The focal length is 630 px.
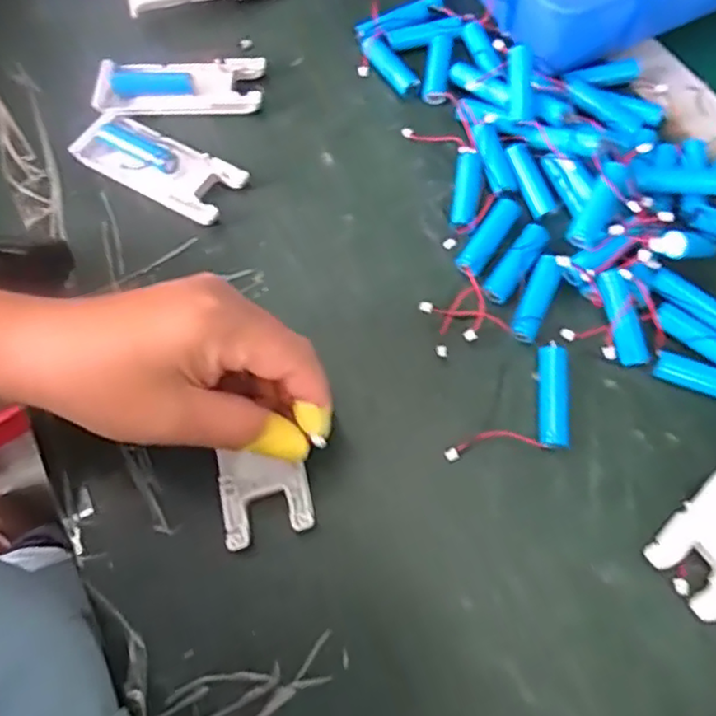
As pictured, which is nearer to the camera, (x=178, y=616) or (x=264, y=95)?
(x=178, y=616)

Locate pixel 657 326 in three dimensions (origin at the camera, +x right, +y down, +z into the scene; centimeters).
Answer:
(15.8, -1.7, 32.1)

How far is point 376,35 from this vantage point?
0.402 meters

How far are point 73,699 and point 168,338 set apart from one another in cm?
13.8

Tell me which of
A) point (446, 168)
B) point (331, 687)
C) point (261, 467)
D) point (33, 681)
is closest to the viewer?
point (33, 681)

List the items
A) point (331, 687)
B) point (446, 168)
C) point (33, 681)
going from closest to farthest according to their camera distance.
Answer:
point (33, 681) → point (331, 687) → point (446, 168)

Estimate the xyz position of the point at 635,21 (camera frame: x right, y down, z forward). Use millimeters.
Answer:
(173, -210, 356)

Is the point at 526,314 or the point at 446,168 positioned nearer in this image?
the point at 526,314

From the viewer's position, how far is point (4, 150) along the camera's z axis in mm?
407

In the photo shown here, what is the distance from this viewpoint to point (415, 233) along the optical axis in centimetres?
36.1

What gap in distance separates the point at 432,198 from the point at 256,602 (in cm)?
23.1

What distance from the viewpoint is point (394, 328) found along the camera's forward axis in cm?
34.7

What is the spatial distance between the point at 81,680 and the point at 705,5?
0.493 m

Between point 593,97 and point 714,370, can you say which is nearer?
point 714,370

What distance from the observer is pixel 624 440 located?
31.9 centimetres

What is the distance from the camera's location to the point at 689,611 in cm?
29.1

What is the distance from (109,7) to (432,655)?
450 millimetres

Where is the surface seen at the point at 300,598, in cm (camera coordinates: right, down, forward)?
(-2.4, 10.8, 31.3)

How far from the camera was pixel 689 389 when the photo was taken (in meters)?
0.318

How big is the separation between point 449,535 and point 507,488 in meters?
0.036

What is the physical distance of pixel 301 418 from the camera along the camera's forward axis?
0.290 meters

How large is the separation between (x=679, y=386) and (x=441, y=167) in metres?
0.184

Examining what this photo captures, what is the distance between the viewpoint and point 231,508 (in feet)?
1.040
